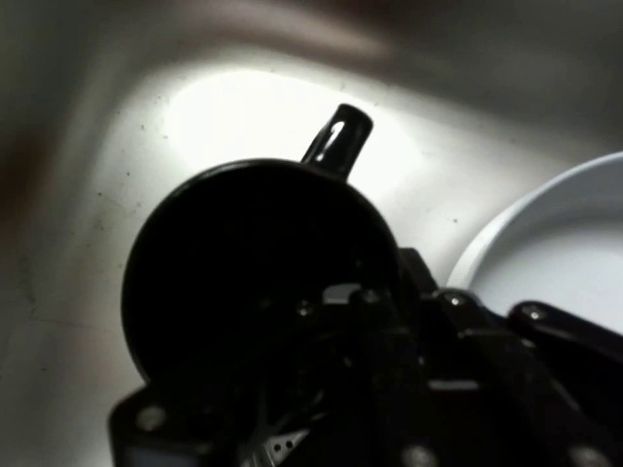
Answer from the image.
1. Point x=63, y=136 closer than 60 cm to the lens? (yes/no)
Yes
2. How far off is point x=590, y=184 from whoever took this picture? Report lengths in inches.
Depth: 9.1 in.
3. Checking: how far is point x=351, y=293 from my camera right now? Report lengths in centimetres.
13.3 cm or so.
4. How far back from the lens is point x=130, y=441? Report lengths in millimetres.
76 mm from the camera.
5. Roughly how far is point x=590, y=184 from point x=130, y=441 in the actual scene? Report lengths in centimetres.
About 23.1 cm.
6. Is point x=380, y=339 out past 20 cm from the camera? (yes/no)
No
